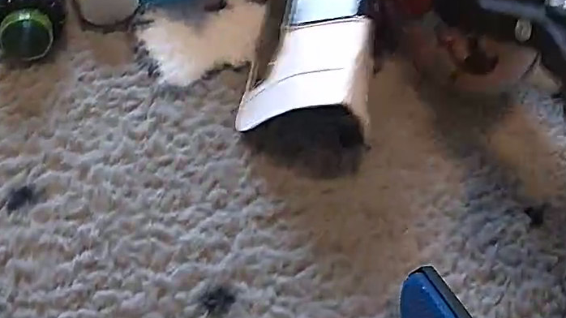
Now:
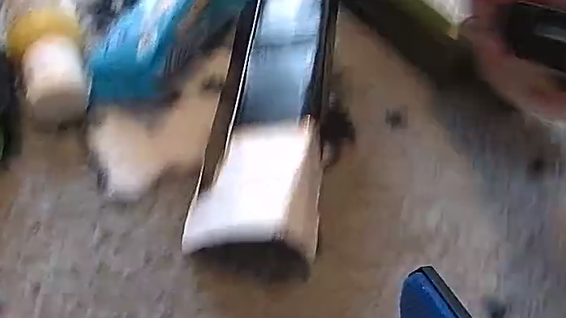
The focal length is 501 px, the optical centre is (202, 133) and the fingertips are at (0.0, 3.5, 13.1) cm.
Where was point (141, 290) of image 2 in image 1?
[194, 176]
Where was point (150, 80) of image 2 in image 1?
out of view
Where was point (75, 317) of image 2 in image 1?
[124, 204]
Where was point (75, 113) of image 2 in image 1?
[125, 11]
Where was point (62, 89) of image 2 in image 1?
out of view
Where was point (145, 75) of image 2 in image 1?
out of view
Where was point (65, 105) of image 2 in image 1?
[116, 1]
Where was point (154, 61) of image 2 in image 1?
out of view
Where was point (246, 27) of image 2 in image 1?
out of view
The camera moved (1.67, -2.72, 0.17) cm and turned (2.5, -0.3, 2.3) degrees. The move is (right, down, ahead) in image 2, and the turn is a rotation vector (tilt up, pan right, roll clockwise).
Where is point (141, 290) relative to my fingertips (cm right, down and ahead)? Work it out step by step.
In image 1: (194, 176)
Lens distortion: small
Corrected for the turn = (194, 176) rotated by (-2.5, 0.3, -2.3) degrees = (199, 198)
Shift in y = 198 - 290 = -92 px
Pixels from centre = 198 - 133 = 65 px
Depth = (focal length × move down - pixels from centre × move ahead) / shift = (501 × (-2.72) - 65 × 0.17) / (-92) = (-1362.72 - 11.05) / (-92) = -1373.77 / (-92) = 14.9 cm
Right of the camera ≈ -1.9 cm
Down from the camera ≈ 4.9 cm
Offset = (right, down, depth) - fingertips = (-1.9, 4.9, 14.9) - (0.0, 3.5, 13.1) = (-1.9, 1.4, 1.8) cm
Between the fingers? no
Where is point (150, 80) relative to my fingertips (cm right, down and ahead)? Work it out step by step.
In image 1: out of view, so can't triangulate
Depth ≈ 16.8 cm
Right of the camera = (x - centre x) × depth / focal length = (150 - 202) × 16.8 / 501 = -1.7 cm
Down from the camera = (y - centre y) × depth / focal length = (80 - 133) × 16.8 / 501 = -1.8 cm
Offset = (right, down, depth) - fingertips = (-1.7, -1.8, 16.8) - (0.0, 3.5, 13.1) = (-1.7, -5.3, 3.7) cm
Between the fingers? no
